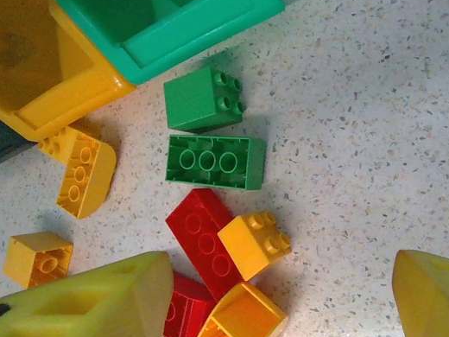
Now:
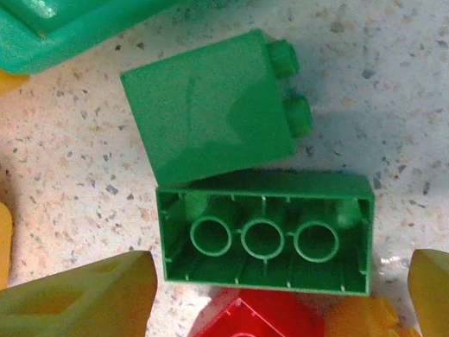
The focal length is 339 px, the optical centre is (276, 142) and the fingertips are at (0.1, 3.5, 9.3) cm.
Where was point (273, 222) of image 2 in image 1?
[212, 152]
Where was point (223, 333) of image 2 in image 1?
[185, 213]
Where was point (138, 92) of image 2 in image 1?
[167, 90]
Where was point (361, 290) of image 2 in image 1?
[243, 187]
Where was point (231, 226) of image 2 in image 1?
[195, 154]
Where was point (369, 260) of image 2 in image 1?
[248, 171]
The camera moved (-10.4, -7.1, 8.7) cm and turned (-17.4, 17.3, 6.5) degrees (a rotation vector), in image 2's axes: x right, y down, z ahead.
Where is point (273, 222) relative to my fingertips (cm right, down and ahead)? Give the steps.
Same point in image 1: (212, 152)
Lens distortion: small
Without the rotation = (212, 152) rotated by (17.4, -17.3, -6.5) degrees = (86, 56)
Parallax in x = 86 - 273 = -187 px
Pixels from centre = 86 - 276 = -190 px
Depth = (focal length · move right - pixels from centre · move ahead) / parallax = (339 · (-10.4) - (-190) · 8.7) / (-187) = (-3525.6 - (-1653)) / (-187) = -1872.6 / (-187) = 10.0 cm
Right of the camera = (x - centre x) · depth / focal length = (273 - 276) · 10.0 / 339 = -0.1 cm
Down from the camera = (y - centre y) · depth / focal length = (222 - 142) · 10.0 / 339 = 2.4 cm
Offset = (right, down, depth) - fingertips = (-0.1, 2.4, 10.0) - (0.1, 3.5, 9.3) = (-0.2, -1.1, 0.7) cm
Is that point where the fingertips would close? maybe
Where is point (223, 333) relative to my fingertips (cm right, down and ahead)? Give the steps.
Same point in image 1: (185, 213)
Lens distortion: small
Without the rotation = (185, 213) rotated by (17.4, -17.3, -6.5) degrees = (69, 128)
Parallax in y = 128 - 333 = -205 px
Pixels from centre = 128 - 142 = -14 px
Depth = (focal length · move down - pixels from centre · move ahead) / parallax = (339 · (-7.1) - (-14) · 8.7) / (-205) = (-2406.9 - (-121.8)) / (-205) = -2285.1 / (-205) = 11.1 cm
Right of the camera = (x - centre x) · depth / focal length = (223 - 276) · 11.1 / 339 = -1.7 cm
Down from the camera = (y - centre y) · depth / focal length = (333 - 142) · 11.1 / 339 = 6.3 cm
Offset = (right, down, depth) - fingertips = (-1.7, 6.3, 11.1) - (0.1, 3.5, 9.3) = (-1.8, 2.8, 1.8) cm
Is that point where the fingertips would close? no
